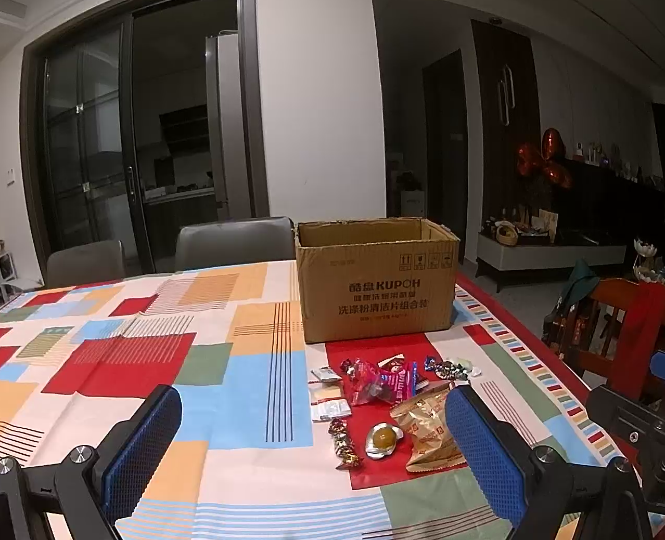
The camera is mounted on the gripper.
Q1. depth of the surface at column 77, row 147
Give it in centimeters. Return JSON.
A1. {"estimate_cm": 134.9}

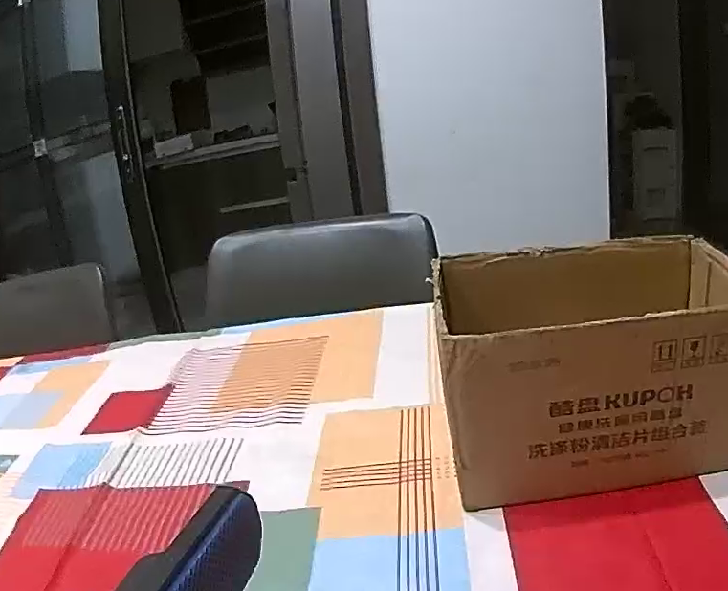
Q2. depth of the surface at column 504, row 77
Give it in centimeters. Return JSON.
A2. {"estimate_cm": 139.4}

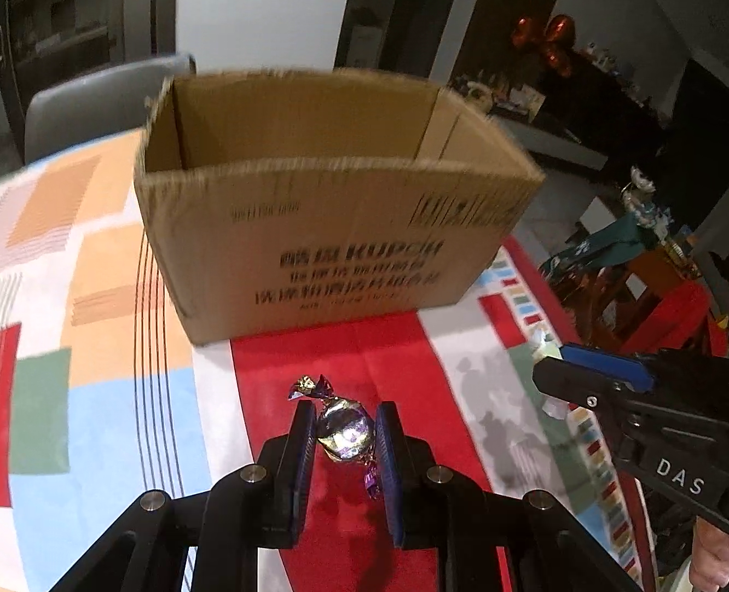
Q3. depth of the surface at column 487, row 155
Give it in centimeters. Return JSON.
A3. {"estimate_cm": 23.5}

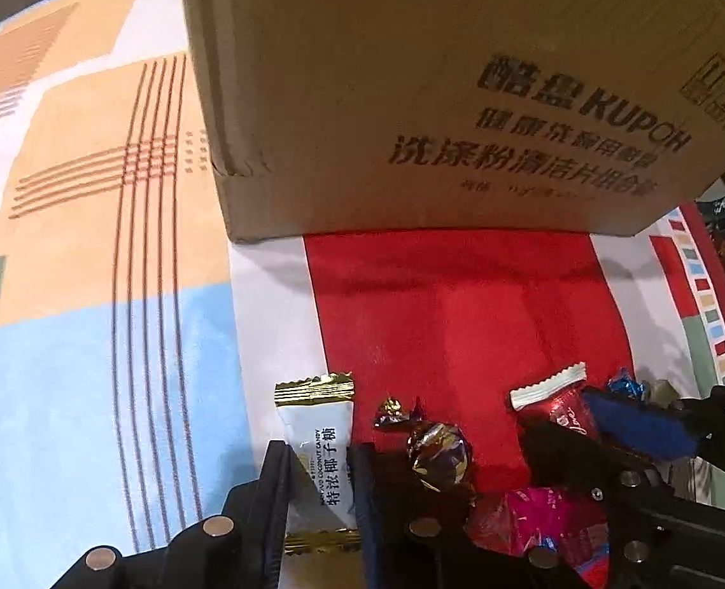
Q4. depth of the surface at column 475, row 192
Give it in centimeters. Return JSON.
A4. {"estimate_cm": 14.1}

